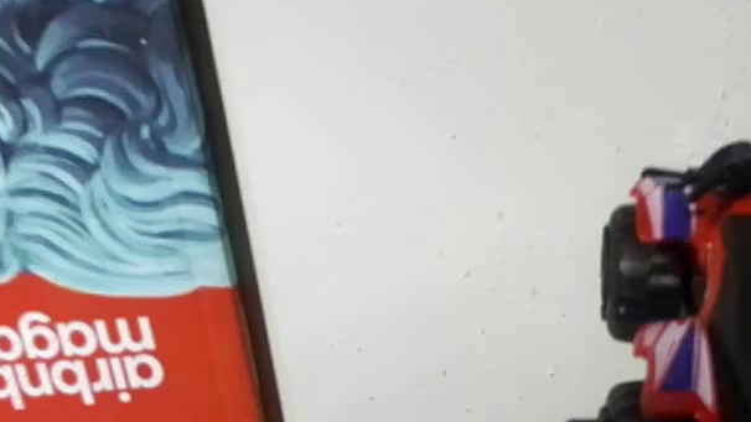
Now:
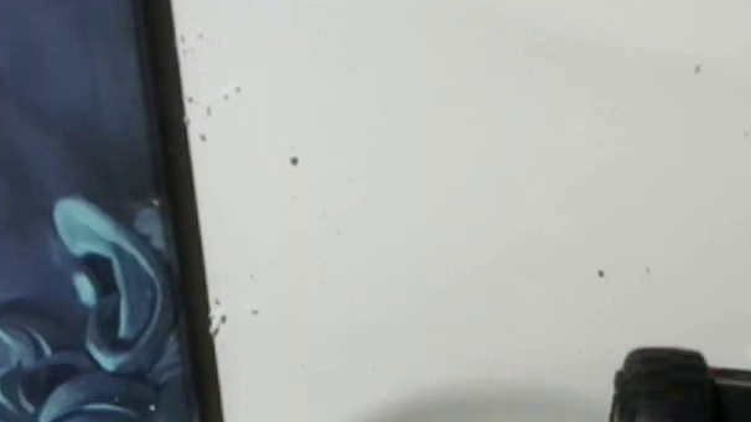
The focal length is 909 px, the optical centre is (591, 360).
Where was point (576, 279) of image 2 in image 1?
out of view
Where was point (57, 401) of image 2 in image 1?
[51, 39]
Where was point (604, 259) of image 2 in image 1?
out of view
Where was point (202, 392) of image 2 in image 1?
[193, 37]
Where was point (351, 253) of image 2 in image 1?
out of view
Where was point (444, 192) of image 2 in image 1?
out of view
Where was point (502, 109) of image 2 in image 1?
out of view
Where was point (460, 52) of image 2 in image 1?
out of view
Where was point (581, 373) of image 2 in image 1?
out of view
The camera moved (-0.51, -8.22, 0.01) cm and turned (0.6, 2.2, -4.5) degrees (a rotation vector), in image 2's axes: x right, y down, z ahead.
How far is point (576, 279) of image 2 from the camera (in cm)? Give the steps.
Match in image 1: out of view, so can't triangulate
Estimated depth ≈ 19.0 cm
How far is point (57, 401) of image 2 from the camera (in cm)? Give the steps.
Match in image 1: (51, 39)
Lens distortion: small
With the camera's turn undone = (51, 39) rotated by (-0.6, -2.2, 4.5) degrees = (32, -1)
Disparity in y = -1 − 401 = -402 px
Pixels from centre = -1 − 360 = -361 px
Depth = (focal length × move down − pixels from centre × move ahead) / disparity = (909 × (-8.22) − (-361) × 0.01) / (-402) = (-7471.98 − (-3.61)) / (-402) = -7468.37 / (-402) = 18.6 cm
